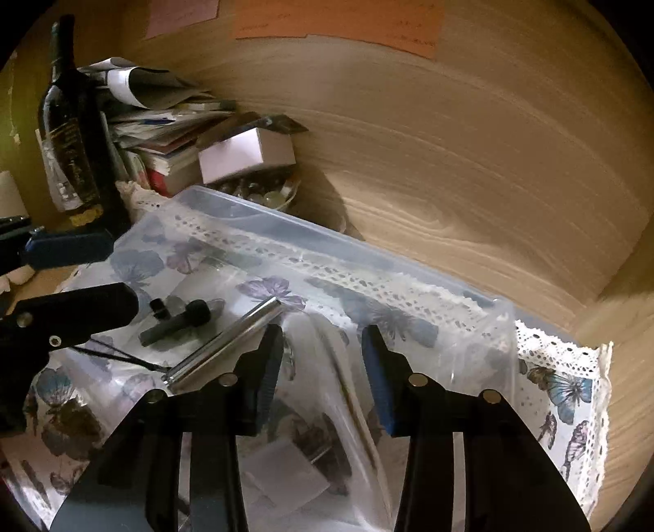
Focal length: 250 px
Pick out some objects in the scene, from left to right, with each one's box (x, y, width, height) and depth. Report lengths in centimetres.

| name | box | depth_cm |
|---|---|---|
| clear plastic bin | [59, 187, 458, 344] | 22.5 |
| silver metal tube | [162, 296, 122, 96] | 17.9 |
| small white box | [199, 128, 97, 56] | 19.2 |

